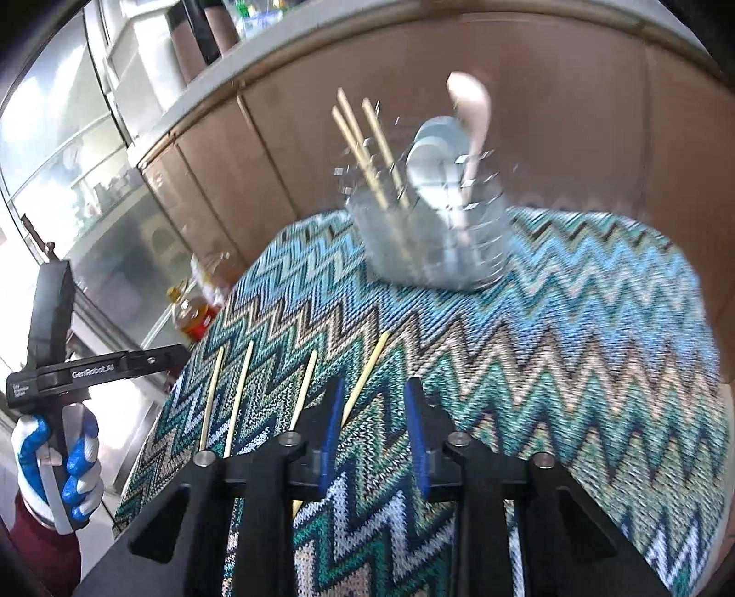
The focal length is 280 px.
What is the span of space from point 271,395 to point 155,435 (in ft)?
0.59

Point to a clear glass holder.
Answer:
[432, 239]

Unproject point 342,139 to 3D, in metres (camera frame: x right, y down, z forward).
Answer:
(-0.044, -0.245, 0.347)

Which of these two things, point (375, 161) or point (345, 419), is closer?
point (345, 419)

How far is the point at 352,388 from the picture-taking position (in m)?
0.23

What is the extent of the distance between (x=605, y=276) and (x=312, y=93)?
418mm

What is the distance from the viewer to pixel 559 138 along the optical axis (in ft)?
0.76

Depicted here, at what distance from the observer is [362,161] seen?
23.7 centimetres

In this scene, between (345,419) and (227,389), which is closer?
(345,419)

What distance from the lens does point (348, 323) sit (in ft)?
0.91

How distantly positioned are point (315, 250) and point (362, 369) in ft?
0.70

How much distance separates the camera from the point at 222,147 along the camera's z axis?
1.364ft

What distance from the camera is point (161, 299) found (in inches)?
35.29

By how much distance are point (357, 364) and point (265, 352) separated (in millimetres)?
109

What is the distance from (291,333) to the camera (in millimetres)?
291

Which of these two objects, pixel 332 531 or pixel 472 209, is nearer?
pixel 332 531

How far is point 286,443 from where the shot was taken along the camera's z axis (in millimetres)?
75

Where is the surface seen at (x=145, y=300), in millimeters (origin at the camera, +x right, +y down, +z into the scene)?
(-884, -49, 829)
